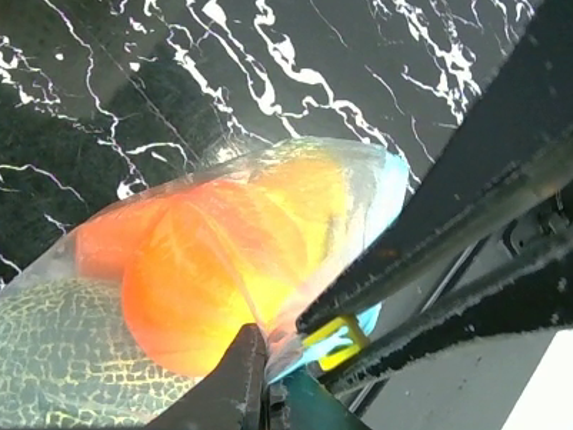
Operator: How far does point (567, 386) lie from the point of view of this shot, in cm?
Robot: Approximately 52.6 centimeters.
